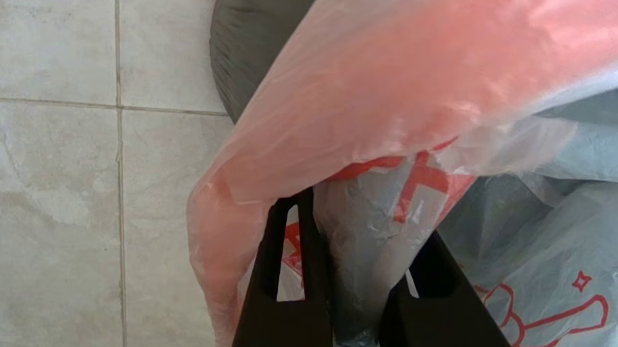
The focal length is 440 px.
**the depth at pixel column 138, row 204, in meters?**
~0.378 meters

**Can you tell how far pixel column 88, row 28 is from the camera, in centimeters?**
~32.0 centimeters

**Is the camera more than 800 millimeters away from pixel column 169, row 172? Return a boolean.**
False

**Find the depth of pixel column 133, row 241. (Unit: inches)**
~15.3 inches

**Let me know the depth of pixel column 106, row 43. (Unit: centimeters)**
~32.7 centimeters

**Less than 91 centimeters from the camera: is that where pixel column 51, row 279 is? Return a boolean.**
True

